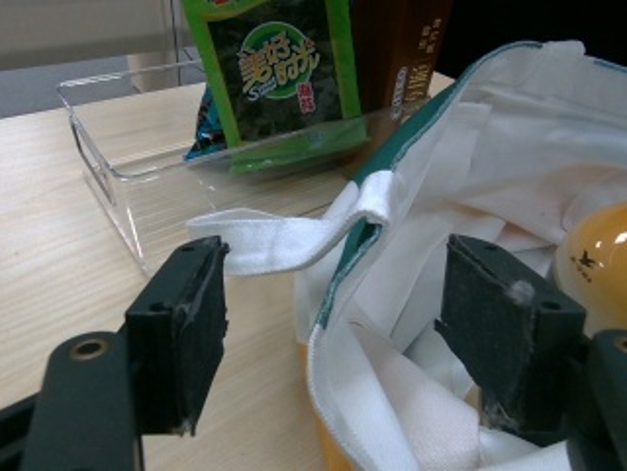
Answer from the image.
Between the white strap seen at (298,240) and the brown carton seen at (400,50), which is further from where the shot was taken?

The brown carton

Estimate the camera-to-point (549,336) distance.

7.0 cm

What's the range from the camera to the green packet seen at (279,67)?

30.7 cm

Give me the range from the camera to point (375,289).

27.7 cm

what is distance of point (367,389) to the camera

15.6 cm

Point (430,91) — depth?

59.1 cm

